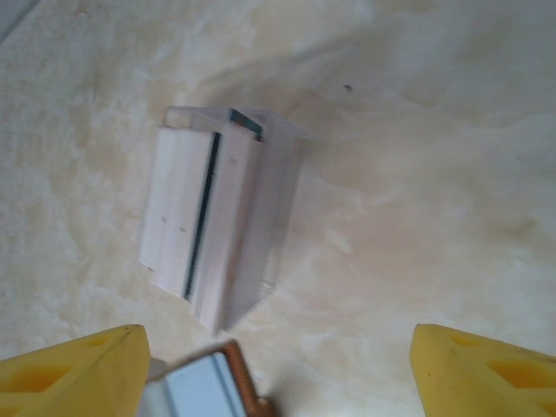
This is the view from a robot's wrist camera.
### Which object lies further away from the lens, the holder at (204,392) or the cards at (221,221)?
The holder

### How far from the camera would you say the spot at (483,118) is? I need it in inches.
6.2 in

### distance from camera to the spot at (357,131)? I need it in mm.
191 mm

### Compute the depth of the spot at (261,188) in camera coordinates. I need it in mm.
160 mm

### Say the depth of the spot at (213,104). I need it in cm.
25.5 cm

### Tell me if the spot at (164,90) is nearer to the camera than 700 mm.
Yes

